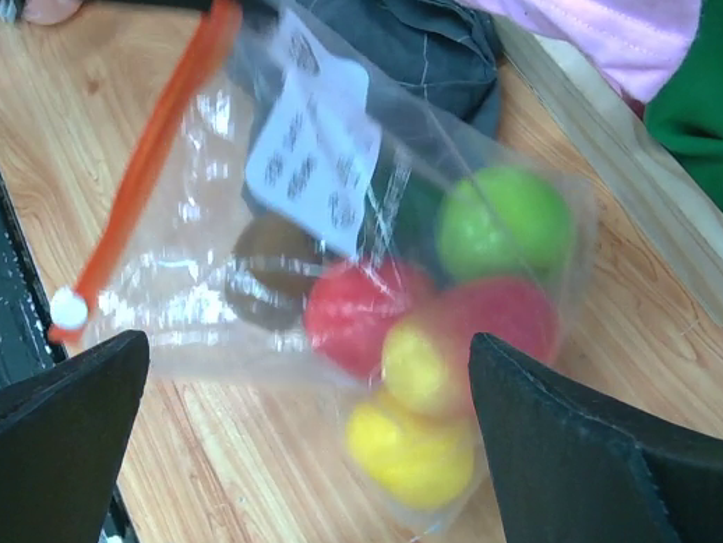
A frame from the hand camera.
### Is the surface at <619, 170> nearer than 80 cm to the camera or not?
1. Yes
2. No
1

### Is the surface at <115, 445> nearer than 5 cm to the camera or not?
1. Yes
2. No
2

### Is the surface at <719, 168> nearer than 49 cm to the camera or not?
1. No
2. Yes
2

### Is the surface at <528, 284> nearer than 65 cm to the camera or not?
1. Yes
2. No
1

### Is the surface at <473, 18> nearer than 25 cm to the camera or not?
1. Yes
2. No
2

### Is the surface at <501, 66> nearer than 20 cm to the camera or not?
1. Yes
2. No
2

